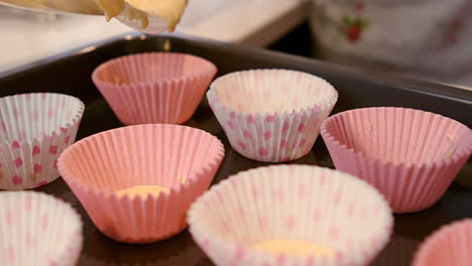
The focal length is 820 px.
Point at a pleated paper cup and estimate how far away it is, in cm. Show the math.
Location: (140, 166)
Opposite edges: (72, 188), (219, 162)
Apparent size = sqrt((219 - 72)^2 + (188 - 162)^2) = 149 px
Physical size ≈ 6.4 cm
Depth = focal length * physical size / apparent size = 820 * 6.4 / 149 = 35.2 cm
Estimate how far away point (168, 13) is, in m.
0.337
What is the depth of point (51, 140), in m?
0.362
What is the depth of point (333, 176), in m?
0.317
